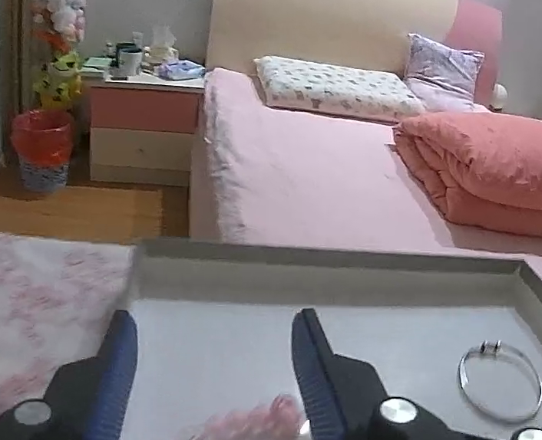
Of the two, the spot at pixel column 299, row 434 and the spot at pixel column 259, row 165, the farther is the spot at pixel column 259, row 165.
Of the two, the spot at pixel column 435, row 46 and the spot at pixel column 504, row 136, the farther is the spot at pixel column 435, row 46.
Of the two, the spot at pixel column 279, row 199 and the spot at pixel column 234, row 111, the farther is the spot at pixel column 234, row 111.
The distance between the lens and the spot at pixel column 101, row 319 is 0.29 metres.
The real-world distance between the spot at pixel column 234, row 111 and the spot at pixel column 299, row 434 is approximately 1.49 metres.
